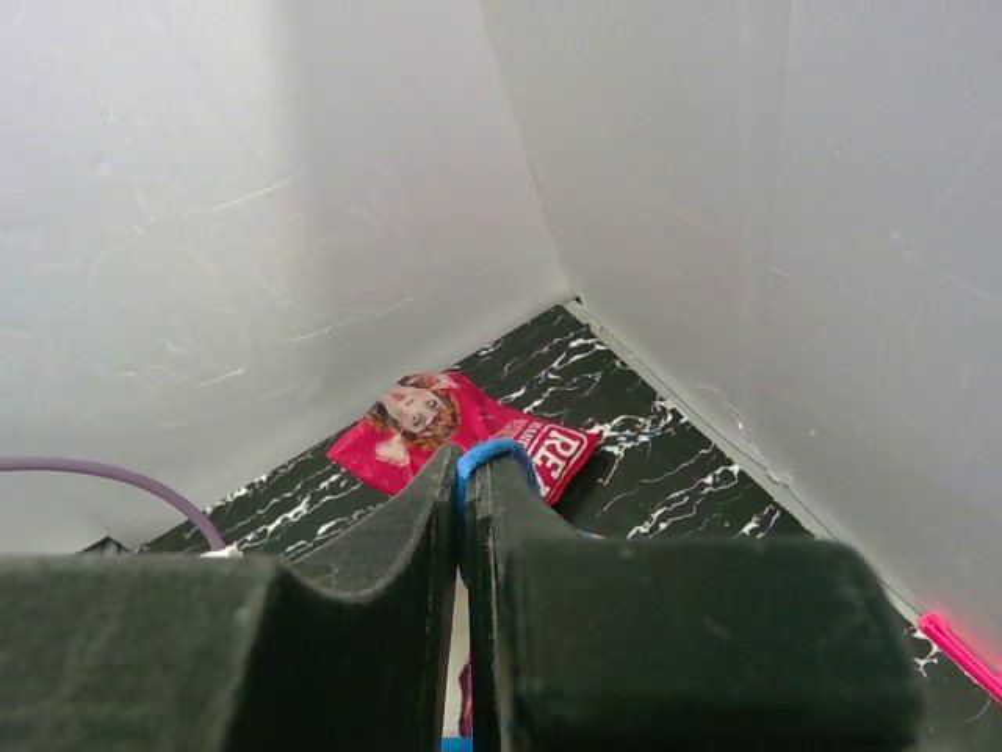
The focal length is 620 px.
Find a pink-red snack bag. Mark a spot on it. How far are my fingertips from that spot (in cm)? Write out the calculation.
Where the fingertips would meet: at (468, 451), depth ≈ 14.9 cm
Pink-red snack bag: at (429, 411), depth ≈ 66.7 cm
Forward = object depth - fingertip depth = 66.7 - 14.9 = 51.8 cm
Right of the fingertips ≈ -7.0 cm
Down from the fingertips ≈ 1.5 cm
Total distance = √(forward² + right² + down²) = √(51.8² + (-7.0)² + 1.5²) = 52.3 cm
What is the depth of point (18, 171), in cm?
58.1
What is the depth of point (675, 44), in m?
0.44
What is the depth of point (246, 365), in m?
0.78
